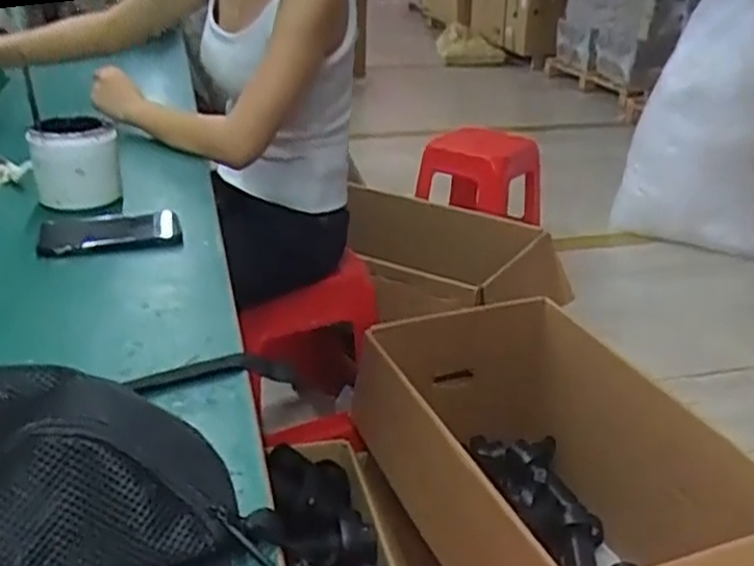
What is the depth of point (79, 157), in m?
0.835
